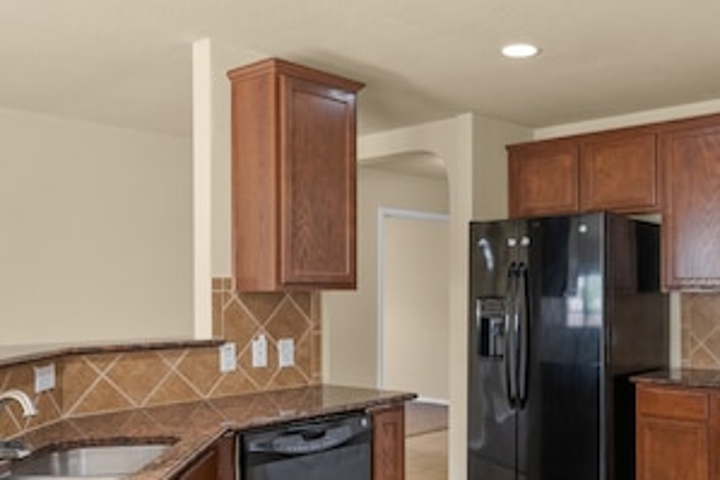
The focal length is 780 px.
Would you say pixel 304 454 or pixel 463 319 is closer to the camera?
pixel 304 454

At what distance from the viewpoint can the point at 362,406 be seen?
9.73ft

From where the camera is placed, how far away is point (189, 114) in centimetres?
471

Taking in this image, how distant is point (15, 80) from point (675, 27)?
299 centimetres

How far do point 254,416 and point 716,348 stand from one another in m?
2.61

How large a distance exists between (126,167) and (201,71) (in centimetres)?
185

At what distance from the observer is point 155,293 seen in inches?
203

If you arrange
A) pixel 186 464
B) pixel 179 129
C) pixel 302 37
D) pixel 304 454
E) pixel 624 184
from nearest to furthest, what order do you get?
pixel 186 464 < pixel 304 454 < pixel 302 37 < pixel 624 184 < pixel 179 129

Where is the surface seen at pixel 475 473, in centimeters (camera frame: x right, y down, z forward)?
(65, 131, 420)

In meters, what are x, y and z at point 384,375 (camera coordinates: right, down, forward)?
(0.26, 1.38, 7.82)

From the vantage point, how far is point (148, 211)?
5162mm

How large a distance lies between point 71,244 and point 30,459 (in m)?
2.72

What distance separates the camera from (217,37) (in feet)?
10.8

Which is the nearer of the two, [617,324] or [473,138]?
[617,324]

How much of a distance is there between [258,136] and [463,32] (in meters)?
0.93

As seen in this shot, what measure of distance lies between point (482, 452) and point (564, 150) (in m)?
1.76

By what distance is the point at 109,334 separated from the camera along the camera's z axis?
4923mm

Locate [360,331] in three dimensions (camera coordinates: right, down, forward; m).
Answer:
(0.02, 0.86, 7.22)

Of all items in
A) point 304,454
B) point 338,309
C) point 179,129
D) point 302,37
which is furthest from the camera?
point 338,309

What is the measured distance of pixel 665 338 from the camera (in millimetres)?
4112

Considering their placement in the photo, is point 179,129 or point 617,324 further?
point 179,129

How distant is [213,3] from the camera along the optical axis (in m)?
2.95

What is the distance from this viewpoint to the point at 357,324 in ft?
23.6
